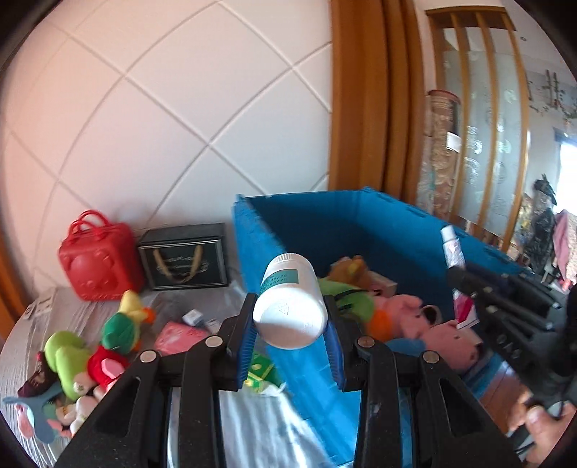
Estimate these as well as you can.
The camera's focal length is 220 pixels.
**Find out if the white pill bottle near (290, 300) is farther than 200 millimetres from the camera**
no

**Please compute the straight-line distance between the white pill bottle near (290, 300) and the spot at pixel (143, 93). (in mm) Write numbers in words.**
seven hundred seventy-eight millimetres

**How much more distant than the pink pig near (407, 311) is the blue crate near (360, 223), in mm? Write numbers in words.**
three hundred thirty millimetres

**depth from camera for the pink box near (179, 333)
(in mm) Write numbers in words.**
four hundred thirty-seven millimetres

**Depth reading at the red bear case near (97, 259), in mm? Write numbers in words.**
four hundred fifty-six millimetres

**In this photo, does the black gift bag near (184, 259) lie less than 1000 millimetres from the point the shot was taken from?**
yes

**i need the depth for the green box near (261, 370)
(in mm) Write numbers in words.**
three hundred seventy-three millimetres

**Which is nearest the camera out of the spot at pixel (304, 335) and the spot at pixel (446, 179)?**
the spot at pixel (304, 335)

